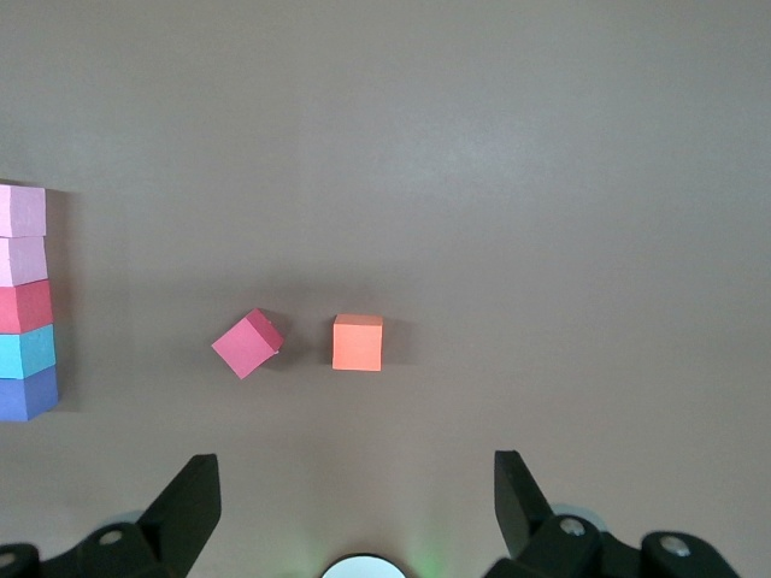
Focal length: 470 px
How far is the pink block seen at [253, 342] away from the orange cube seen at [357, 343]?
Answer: 130 mm.
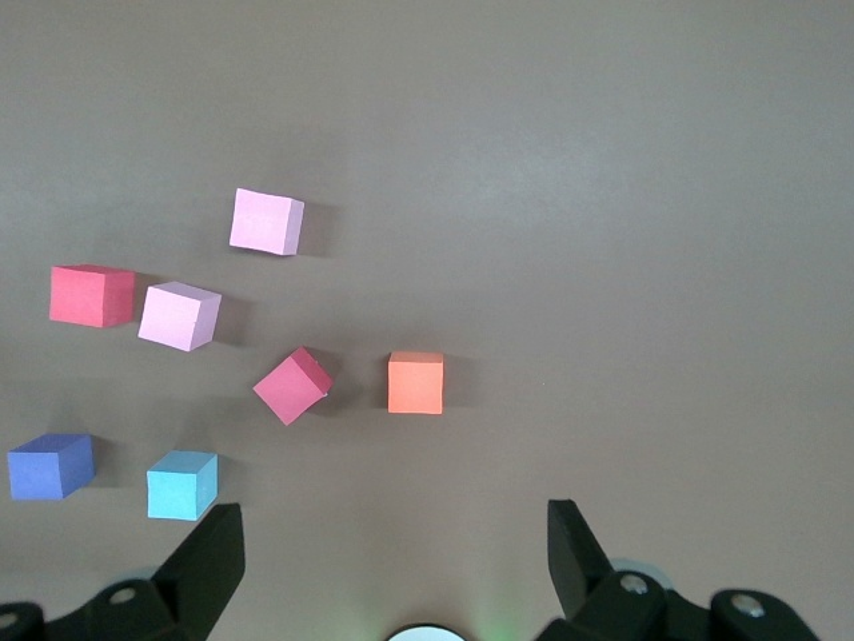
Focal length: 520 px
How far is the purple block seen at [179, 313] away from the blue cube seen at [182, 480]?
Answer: 197 mm.
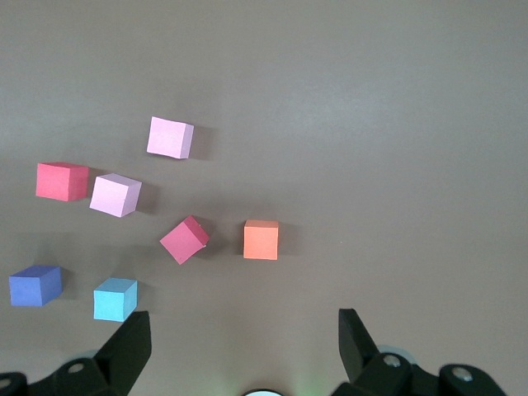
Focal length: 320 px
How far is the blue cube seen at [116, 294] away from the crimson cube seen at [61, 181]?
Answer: 231 mm.
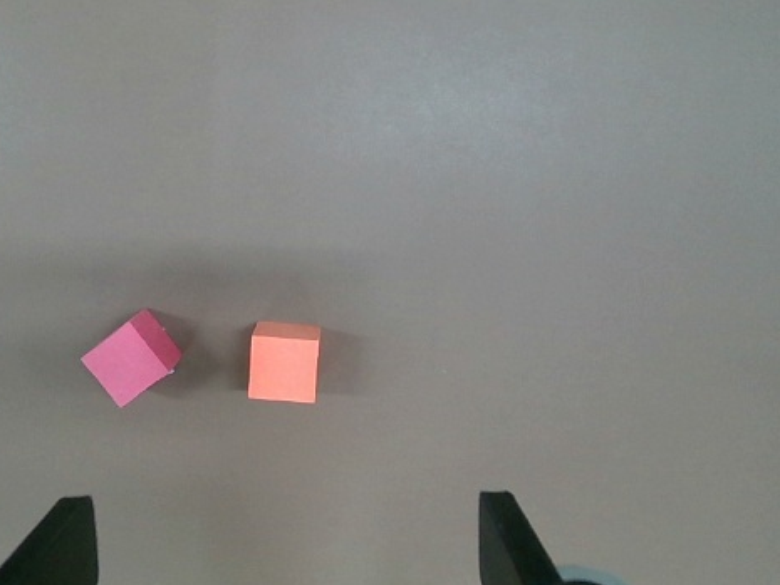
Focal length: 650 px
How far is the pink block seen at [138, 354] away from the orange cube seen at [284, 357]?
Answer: 132 mm.
